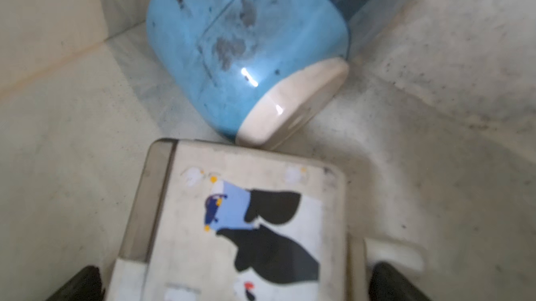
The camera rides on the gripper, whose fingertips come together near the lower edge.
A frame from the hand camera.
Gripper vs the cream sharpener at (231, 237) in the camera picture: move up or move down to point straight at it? Shift up, then it points at the cream sharpener at (231, 237).
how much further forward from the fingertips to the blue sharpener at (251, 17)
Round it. Estimated 2 cm.
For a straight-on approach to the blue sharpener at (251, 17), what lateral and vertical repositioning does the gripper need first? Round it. 1 cm to the right and 8 cm up.
